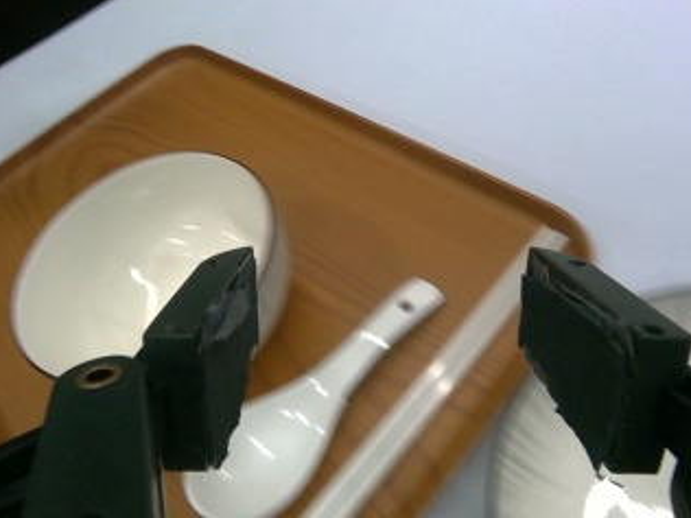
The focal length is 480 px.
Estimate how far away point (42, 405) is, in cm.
24.1
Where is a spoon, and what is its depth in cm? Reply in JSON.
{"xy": [280, 438], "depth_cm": 19.3}
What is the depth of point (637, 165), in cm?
25.4
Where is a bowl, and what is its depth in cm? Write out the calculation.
Pixel: (180, 206)
Edge pixels: (18, 277), (284, 240)
Apparent size = √((284 - 18)² + (277 - 240)²) = 269 px
Real size ≈ 11.6 cm
Distance = focal length × real size / apparent size = 480 × 11.6 / 269 = 20.7 cm
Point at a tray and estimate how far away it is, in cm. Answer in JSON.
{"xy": [396, 215], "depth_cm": 26.2}
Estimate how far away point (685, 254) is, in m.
0.220
